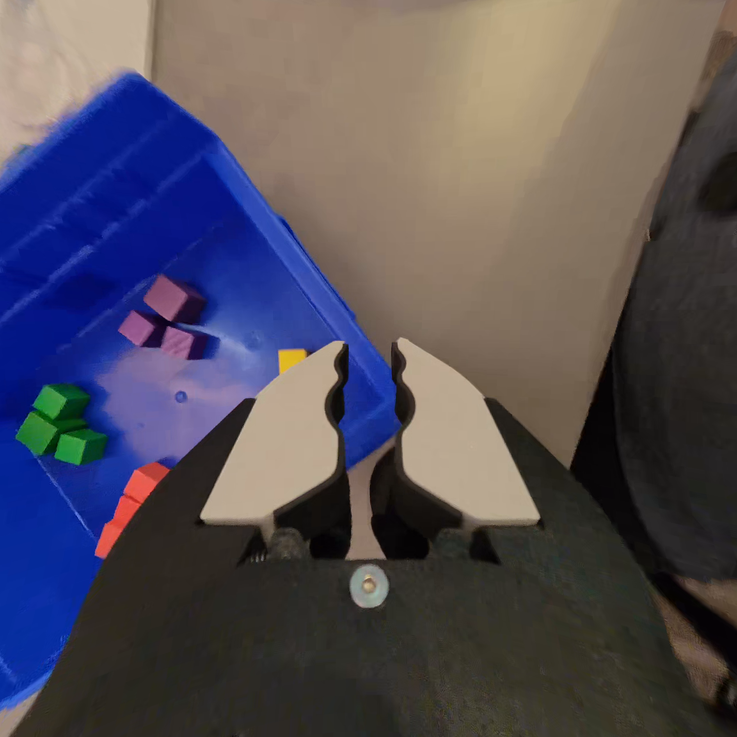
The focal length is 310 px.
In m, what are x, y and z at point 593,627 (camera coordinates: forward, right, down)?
(0.045, 0.032, 0.037)

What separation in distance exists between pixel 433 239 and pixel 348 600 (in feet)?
0.803

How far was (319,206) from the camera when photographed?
0.815 ft

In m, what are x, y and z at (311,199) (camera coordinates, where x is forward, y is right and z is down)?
(0.248, -0.046, -0.133)

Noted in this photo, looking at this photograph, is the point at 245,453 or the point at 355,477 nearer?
the point at 245,453

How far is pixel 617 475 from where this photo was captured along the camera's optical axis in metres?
0.277

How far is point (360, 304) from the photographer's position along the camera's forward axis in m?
0.249

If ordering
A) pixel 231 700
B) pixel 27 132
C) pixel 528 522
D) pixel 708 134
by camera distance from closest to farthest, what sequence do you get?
pixel 231 700
pixel 528 522
pixel 708 134
pixel 27 132

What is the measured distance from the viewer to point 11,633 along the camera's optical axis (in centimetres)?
19.8

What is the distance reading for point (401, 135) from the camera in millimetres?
243

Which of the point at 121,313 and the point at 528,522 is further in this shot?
the point at 121,313

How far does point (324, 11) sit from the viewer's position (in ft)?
0.798

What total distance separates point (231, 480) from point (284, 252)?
155 millimetres

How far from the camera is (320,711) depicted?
0.123 feet

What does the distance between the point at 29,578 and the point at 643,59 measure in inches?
22.71

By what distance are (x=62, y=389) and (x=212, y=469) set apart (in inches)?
10.64

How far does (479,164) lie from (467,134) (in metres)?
0.024

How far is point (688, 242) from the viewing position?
0.658ft

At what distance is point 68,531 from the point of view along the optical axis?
25.4 cm

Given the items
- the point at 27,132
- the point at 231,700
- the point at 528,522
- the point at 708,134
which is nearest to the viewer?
the point at 231,700

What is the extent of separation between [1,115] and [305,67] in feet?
0.804

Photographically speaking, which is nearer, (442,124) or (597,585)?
(597,585)

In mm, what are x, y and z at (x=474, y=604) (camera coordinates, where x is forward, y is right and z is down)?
(47, 16, 35)
